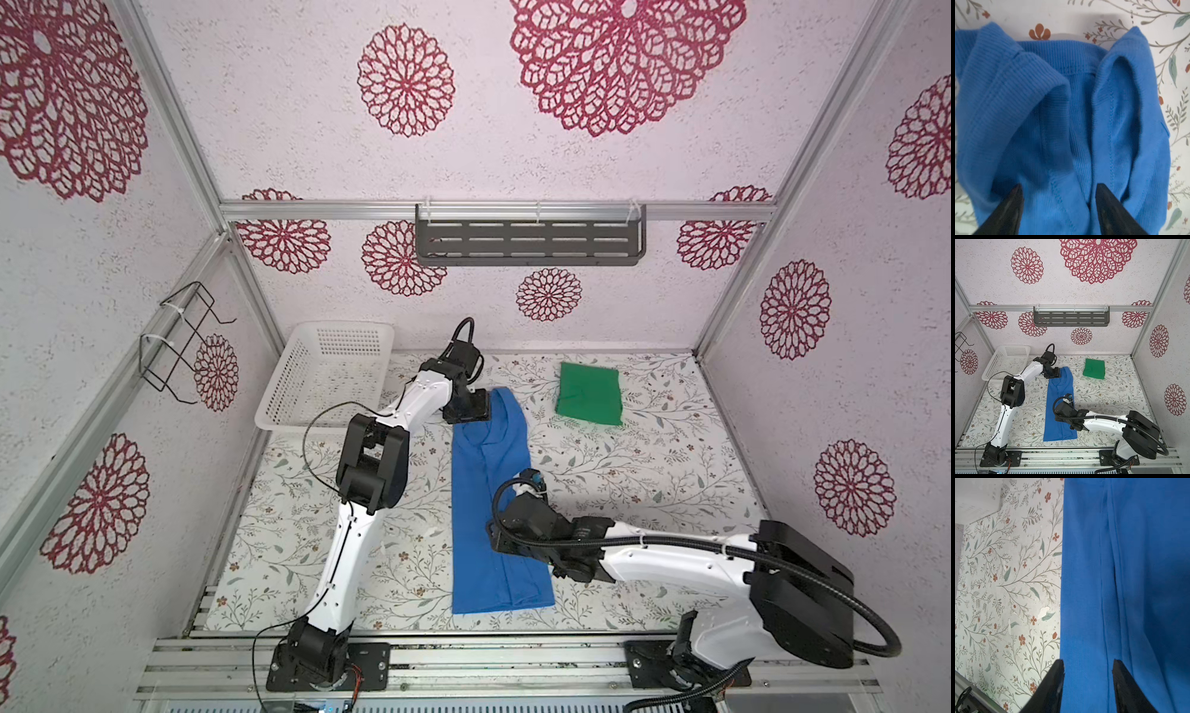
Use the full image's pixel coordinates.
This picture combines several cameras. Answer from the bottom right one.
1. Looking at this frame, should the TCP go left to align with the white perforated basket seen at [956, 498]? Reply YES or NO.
YES
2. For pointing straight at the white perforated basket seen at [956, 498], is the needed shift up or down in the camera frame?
up
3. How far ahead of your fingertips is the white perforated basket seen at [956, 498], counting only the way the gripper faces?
roughly 9.5 in
